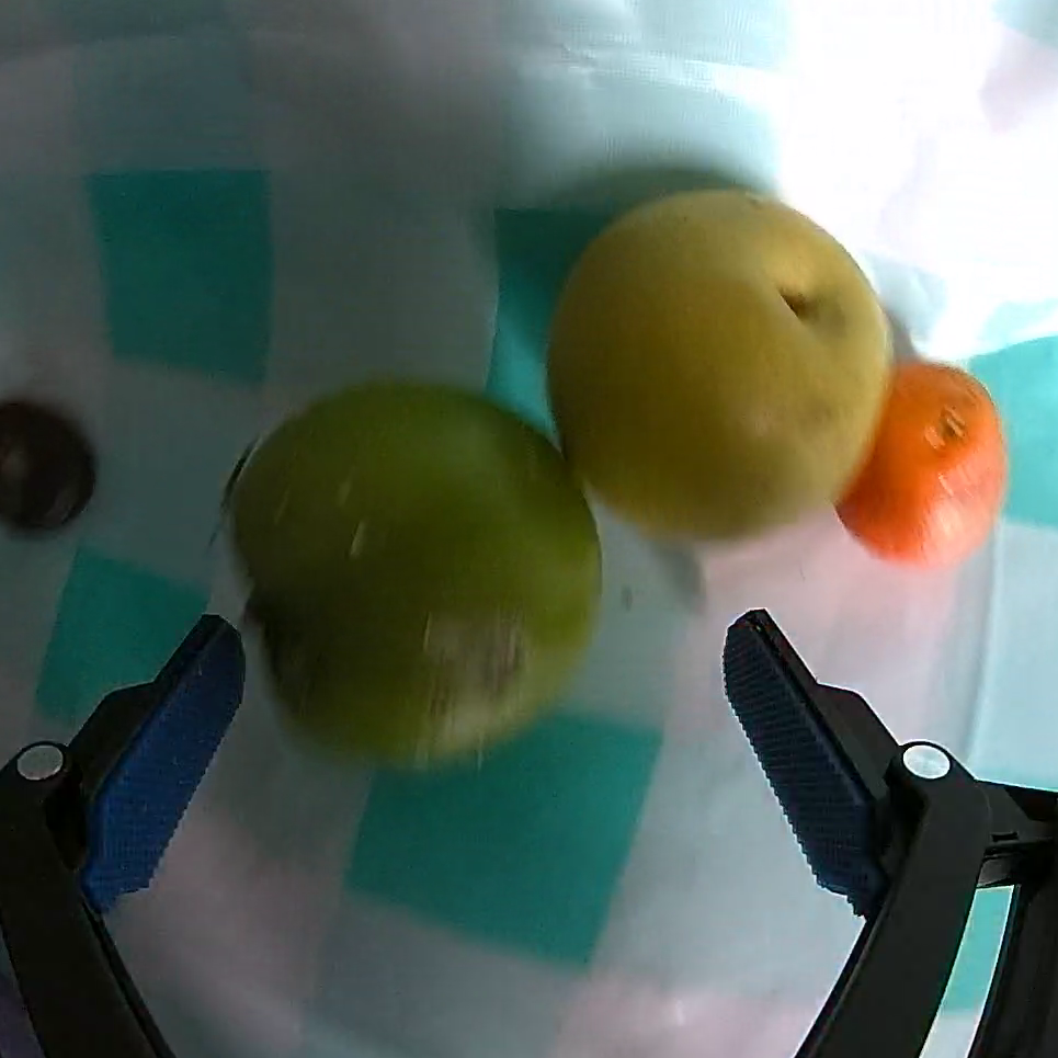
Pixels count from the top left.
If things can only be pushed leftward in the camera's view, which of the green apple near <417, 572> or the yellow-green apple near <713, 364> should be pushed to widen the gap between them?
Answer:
the green apple
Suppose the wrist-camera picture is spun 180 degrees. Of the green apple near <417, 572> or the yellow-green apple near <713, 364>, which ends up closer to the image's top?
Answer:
the green apple
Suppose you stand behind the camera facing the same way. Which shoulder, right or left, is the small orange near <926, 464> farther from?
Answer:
left
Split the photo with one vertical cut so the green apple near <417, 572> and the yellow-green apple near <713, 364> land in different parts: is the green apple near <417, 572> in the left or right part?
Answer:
left
